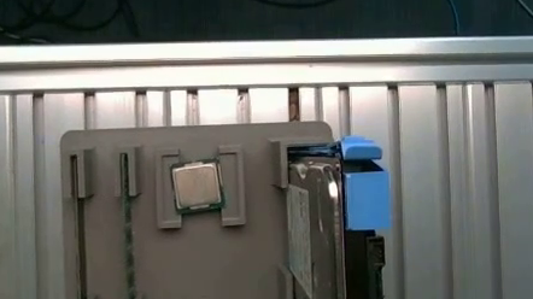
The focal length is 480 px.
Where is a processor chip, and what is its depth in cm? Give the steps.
Location: (198, 189)
Edges: (194, 161), (201, 211)
Size in the image = sqrt((201 - 194)^2 + (211 - 161)^2) = 50 px
True size: about 3.7 cm
Distance = focal length * true size / size in the image = 480 * 3.7 / 50 = 35.5 cm
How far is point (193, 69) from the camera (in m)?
0.375
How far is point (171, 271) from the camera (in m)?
0.361
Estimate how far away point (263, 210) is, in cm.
36.5
